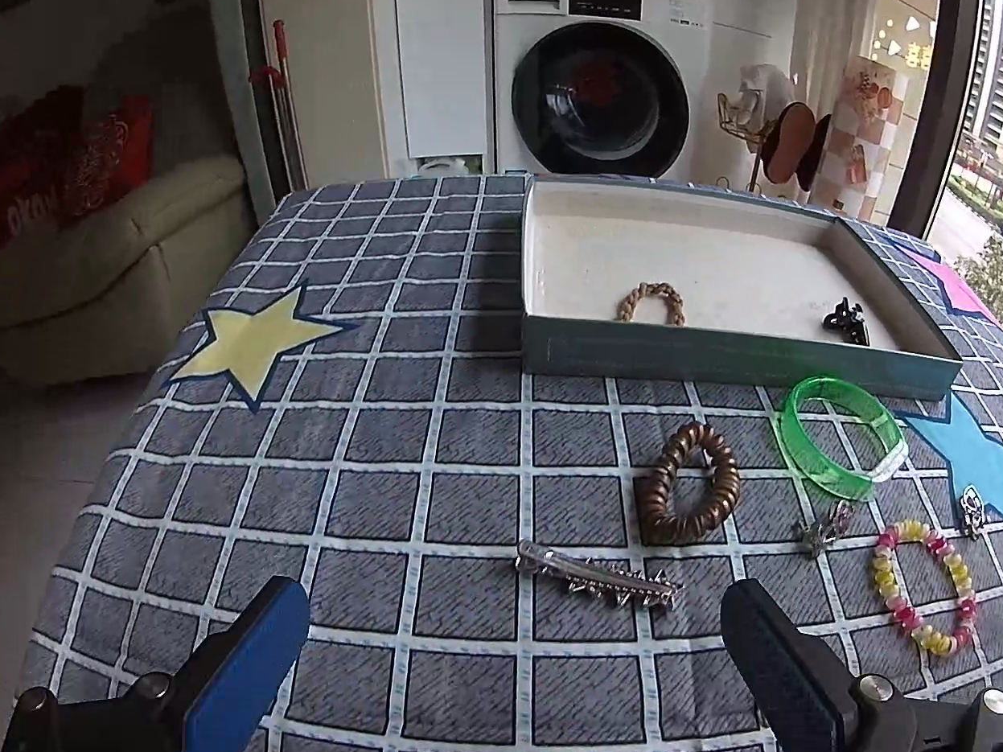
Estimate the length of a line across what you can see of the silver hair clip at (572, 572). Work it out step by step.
True size ≈ 6.1 cm
Edges: (516, 557), (674, 599)
Size in the image = √((674 − 516)² + (599 − 557)²) = 163 px
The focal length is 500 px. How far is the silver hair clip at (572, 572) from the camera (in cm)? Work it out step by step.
Depth = focal length × true size ÷ size in the image = 500 × 6.1 ÷ 163 = 18.7 cm
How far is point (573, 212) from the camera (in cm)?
38.1
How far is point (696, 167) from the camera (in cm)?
128.1
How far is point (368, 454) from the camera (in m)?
0.221
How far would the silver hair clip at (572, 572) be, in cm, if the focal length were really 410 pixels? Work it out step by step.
Depth = focal length × true size ÷ size in the image = 410 × 6.1 ÷ 163 = 15.3 cm
